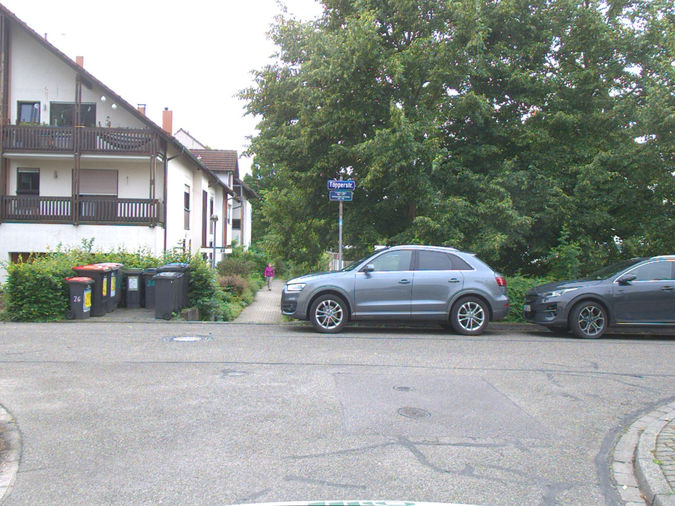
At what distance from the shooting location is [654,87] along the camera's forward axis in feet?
47.9

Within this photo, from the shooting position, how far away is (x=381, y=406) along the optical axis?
6.69m

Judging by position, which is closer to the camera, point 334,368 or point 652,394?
point 652,394

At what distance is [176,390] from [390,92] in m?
11.1

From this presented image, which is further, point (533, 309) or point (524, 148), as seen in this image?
point (524, 148)

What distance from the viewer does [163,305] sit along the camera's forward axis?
14.7m

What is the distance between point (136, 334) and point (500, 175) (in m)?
9.18

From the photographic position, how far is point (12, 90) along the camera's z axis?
29.2 m

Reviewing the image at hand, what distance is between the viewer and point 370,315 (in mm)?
12375

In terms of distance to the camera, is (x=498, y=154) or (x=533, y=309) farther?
(x=498, y=154)

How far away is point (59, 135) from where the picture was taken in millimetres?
27893

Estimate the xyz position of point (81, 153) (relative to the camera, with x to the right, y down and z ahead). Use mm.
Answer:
(-10622, -3931, 28017)

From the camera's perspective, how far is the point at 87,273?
14848mm

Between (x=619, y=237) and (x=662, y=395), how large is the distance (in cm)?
1288

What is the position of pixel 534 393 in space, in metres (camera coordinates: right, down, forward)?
(2.15, 1.46, 7.49)

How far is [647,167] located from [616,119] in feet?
8.54

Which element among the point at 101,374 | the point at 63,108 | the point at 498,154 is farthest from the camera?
the point at 63,108

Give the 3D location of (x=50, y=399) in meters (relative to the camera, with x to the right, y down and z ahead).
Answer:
(-2.93, 1.43, 6.93)

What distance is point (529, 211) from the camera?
55.9ft

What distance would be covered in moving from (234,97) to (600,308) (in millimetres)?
11300

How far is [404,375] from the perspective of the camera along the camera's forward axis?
8.29 metres

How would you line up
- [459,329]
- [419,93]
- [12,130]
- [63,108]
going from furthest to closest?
1. [63,108]
2. [12,130]
3. [419,93]
4. [459,329]

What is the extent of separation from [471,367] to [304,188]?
12152 millimetres
